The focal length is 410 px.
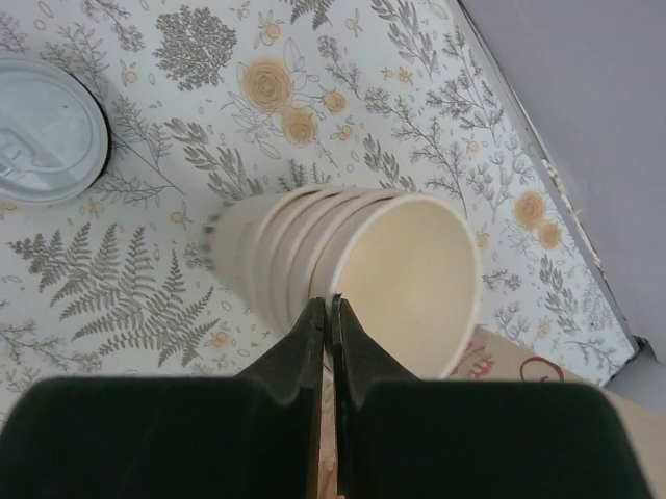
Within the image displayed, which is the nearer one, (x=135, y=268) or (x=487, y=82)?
(x=135, y=268)

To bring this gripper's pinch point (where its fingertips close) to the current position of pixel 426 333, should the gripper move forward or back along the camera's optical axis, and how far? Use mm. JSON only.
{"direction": "forward", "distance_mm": 44}

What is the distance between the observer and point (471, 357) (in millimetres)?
262

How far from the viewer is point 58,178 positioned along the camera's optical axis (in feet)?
0.907

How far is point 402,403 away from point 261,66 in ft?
1.118

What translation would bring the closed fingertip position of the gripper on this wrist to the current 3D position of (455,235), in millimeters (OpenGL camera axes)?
(54, 27, -27)

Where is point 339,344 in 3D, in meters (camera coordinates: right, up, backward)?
(0.002, -0.022, -0.099)

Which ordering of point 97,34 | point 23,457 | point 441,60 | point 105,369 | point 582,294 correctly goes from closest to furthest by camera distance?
point 23,457
point 97,34
point 105,369
point 441,60
point 582,294

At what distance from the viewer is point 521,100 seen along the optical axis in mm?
407

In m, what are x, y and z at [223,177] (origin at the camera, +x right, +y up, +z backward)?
(-0.089, 0.062, -0.329)

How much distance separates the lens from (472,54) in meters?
0.381

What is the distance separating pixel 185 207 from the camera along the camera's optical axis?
32.4cm

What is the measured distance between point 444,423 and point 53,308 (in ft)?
1.155

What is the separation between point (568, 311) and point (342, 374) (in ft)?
1.543

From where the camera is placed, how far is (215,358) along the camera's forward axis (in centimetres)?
34.9

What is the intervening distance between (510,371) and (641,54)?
0.256m

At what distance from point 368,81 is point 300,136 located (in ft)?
0.259

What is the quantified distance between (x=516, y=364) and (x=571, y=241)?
279 millimetres

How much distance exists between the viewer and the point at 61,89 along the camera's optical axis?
0.869 ft

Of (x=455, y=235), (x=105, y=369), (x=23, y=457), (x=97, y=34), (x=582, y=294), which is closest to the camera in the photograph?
(x=23, y=457)

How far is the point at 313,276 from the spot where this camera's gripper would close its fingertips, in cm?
1.3

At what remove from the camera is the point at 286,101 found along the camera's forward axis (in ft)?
1.101

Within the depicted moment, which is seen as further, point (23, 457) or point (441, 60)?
point (441, 60)

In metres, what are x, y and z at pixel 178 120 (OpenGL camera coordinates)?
(-0.119, 0.103, -0.313)

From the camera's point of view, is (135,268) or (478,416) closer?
(478,416)

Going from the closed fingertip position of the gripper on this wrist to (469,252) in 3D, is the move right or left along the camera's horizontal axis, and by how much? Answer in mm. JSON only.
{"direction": "right", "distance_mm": 61}

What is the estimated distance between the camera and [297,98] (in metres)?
0.338
